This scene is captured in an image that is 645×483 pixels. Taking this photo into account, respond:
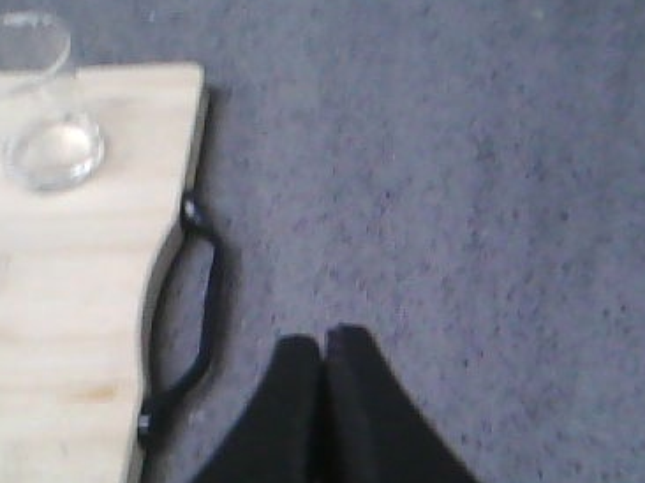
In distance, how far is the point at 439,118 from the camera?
1.369ft

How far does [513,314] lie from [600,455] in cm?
6.2

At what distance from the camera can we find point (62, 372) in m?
0.320

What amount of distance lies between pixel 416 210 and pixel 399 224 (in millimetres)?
11

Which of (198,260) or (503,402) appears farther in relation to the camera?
(198,260)

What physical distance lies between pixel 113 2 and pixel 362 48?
15.8 cm

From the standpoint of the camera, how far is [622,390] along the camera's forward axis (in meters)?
0.317

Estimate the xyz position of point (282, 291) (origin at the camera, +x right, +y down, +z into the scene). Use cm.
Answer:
(-1.6, 2.0, 35.7)

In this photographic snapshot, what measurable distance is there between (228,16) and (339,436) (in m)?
0.425

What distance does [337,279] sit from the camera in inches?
14.13

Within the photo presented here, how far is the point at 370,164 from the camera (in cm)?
40.0

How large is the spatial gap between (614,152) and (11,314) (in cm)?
26.8

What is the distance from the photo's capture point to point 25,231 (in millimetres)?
367

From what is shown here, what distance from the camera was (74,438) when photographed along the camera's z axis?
303mm

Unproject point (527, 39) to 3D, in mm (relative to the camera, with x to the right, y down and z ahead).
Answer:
(109, -107, 451)

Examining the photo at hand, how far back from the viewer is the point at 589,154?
0.393 m

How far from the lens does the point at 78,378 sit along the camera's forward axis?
318mm

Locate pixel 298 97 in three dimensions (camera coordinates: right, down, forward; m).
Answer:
(-0.012, -0.073, 0.435)

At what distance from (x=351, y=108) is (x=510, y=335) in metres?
0.149

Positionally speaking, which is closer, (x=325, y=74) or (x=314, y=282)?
(x=314, y=282)

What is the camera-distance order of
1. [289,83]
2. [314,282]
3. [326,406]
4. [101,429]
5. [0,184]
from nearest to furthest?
[326,406], [101,429], [314,282], [0,184], [289,83]

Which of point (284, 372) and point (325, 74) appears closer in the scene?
point (284, 372)

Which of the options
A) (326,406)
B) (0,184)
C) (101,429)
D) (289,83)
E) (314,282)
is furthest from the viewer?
(289,83)
